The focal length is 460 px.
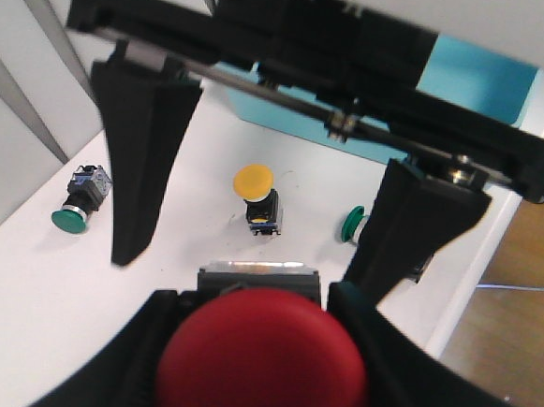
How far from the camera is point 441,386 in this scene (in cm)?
6.4

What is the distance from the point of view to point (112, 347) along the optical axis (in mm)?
81

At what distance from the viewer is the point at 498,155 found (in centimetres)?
13.9

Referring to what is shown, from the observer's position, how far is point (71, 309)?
46.0 cm

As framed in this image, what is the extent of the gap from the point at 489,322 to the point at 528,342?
87 mm

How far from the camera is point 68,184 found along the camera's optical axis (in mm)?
501

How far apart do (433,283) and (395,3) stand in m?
0.37

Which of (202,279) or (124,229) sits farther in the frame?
(124,229)

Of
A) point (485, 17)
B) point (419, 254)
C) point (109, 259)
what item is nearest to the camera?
point (485, 17)

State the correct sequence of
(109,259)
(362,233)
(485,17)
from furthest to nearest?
(109,259)
(362,233)
(485,17)

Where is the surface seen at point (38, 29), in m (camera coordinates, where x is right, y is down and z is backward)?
(-0.239, -0.178, -0.463)

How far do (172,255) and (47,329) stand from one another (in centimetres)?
13.7

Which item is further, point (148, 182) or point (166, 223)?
point (166, 223)

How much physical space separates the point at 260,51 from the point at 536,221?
1.30 m

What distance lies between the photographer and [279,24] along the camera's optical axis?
0.12 meters

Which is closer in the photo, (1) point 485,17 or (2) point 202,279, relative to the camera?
(1) point 485,17

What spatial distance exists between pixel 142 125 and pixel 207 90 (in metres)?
0.48

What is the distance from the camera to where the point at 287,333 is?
0.07m

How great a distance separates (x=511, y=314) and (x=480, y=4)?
1.20m

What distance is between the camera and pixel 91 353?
431mm

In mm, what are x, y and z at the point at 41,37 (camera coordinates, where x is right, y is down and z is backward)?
(-239, -172, -469)

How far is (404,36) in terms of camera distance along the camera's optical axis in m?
0.12

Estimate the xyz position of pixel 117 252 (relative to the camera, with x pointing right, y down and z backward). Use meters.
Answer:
(-0.054, 0.017, -0.162)
